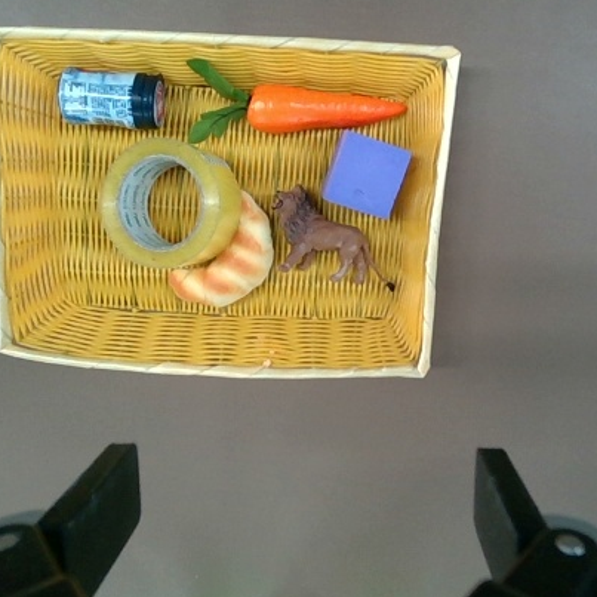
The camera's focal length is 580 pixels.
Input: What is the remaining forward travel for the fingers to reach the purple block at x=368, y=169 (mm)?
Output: 338 millimeters
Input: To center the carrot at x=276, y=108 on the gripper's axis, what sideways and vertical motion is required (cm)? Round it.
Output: left 5 centimeters, up 15 centimeters
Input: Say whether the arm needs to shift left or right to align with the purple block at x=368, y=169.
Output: right
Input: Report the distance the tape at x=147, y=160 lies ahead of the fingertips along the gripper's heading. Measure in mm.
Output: 343 millimeters
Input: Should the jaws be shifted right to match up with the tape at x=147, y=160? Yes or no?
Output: no
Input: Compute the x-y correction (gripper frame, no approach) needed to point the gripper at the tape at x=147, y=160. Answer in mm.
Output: left 160 millimeters, up 100 millimeters
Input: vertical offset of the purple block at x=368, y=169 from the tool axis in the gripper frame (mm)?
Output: up 92 millimeters
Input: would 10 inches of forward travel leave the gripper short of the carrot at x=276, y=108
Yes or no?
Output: yes
